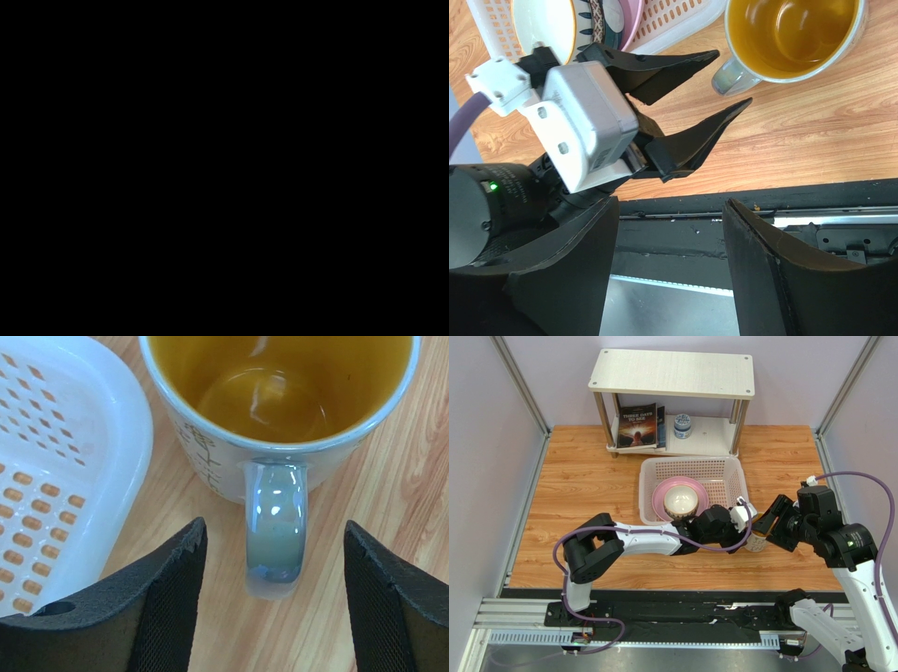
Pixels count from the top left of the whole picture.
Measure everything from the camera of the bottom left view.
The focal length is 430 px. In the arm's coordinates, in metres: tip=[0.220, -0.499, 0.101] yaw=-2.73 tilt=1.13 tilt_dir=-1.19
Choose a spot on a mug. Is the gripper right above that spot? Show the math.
Mug: at (279, 346)
Where the gripper would land: (273, 533)
Offset right in the picture ≈ 0.003 m
Offset up in the picture ≈ 0.092 m
Picture right, in the arm's axes = (cos(yaw), sin(yaw)) = (cos(-2.73), sin(-2.73)) = (-0.916, -0.400)
Picture up, in the arm's axes = (-sin(yaw), cos(yaw)) = (0.400, -0.916)
Move = offset right × picture right + offset up × picture up = 0.003 × (-0.916, -0.400) + 0.092 × (0.400, -0.916) = (0.034, -0.085) m
New position = tip + move = (0.220, -0.499) + (0.034, -0.085) = (0.254, -0.584) m
Length of the move = √(0.034² + (-0.085)²) = 0.092 m
Lined up (within 0.02 m)? 0.092 ≥ 0.02, so no
